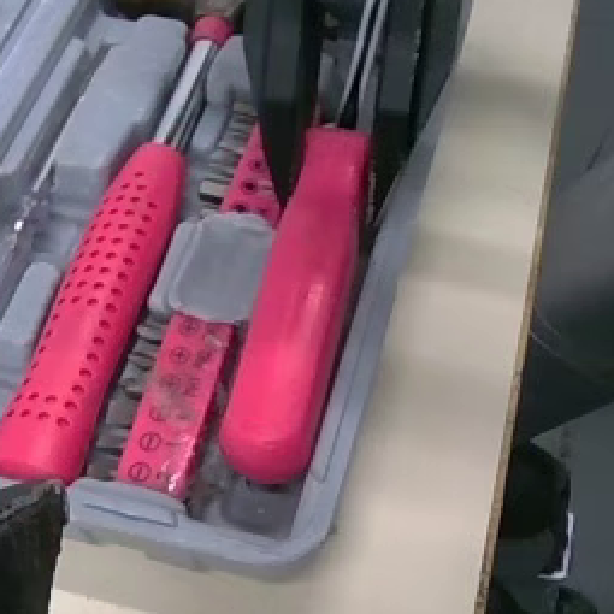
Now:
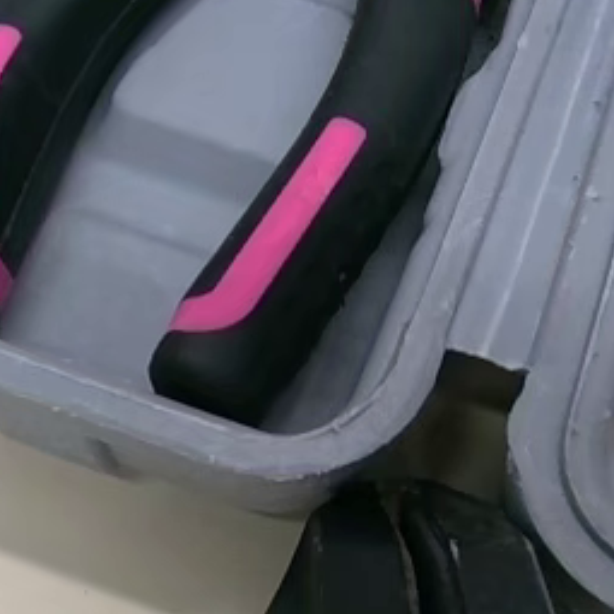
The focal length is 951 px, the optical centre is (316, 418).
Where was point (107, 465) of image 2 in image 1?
out of view
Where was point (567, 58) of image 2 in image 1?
out of view
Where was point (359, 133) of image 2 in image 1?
out of view
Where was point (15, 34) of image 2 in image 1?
out of view
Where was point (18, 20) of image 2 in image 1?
out of view
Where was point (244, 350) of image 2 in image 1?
out of view
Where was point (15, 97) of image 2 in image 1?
out of view
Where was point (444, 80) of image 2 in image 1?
out of view
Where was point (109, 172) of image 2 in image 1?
out of view
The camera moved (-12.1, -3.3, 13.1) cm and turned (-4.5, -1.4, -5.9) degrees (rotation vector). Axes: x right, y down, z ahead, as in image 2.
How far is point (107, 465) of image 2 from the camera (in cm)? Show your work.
Same point in image 1: out of view, so can't triangulate
Depth by eye ≈ 9.7 cm
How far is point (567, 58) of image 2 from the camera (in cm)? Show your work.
Same point in image 1: out of view, so can't triangulate
Depth by eye ≈ 9.9 cm
